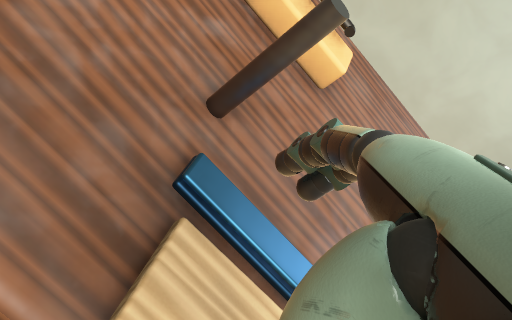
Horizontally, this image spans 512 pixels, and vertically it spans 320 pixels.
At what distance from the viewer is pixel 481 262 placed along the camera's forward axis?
63 mm

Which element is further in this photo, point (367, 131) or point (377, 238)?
point (367, 131)

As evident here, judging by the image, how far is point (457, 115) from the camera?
112.91 inches

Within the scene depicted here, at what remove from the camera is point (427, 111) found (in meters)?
2.916

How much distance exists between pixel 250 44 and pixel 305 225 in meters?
0.195

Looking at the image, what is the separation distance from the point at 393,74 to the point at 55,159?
9.272ft

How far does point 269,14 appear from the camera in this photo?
0.496m

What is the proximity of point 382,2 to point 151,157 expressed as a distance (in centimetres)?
263.6

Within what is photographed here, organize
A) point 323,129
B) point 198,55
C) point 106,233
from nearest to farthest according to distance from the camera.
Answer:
1. point 323,129
2. point 106,233
3. point 198,55

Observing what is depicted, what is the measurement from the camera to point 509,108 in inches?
108.03

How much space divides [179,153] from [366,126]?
0.320 metres

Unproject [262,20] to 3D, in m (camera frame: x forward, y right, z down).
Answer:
(0.503, 0.007, -0.153)

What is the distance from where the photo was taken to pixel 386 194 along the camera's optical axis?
93mm

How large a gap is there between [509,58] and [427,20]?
506 mm

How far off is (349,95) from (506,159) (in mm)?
2766

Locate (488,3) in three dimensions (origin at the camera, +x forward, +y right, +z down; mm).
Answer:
(2478, 1255, -845)

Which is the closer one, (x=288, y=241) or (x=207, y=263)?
(x=207, y=263)

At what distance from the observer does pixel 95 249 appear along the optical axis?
0.246 m

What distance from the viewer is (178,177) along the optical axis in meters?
0.303

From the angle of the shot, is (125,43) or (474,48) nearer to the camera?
(125,43)

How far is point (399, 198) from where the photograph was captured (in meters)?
0.088

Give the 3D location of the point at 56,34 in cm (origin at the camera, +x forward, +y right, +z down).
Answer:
(29.5, -12.8, -8.1)

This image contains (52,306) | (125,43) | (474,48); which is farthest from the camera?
(474,48)
